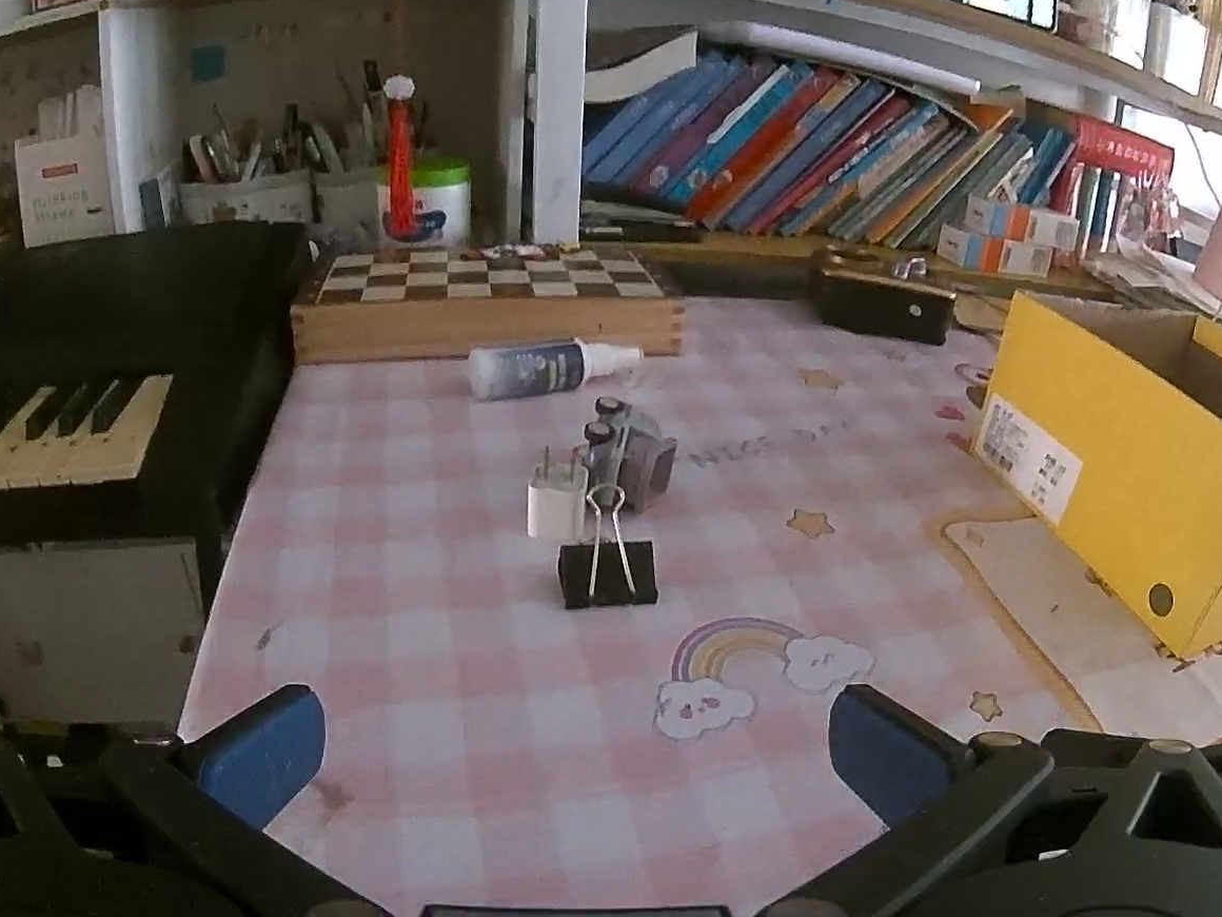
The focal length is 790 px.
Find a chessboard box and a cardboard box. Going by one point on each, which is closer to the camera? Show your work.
Chessboard box: pixel (394, 306), depth ≈ 53.1 cm
Cardboard box: pixel (1108, 406), depth ≈ 35.8 cm
Comparison: 35.8 < 53.1
Answer: cardboard box
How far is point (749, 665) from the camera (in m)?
0.316
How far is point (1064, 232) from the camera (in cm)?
77.0
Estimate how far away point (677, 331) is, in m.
0.575
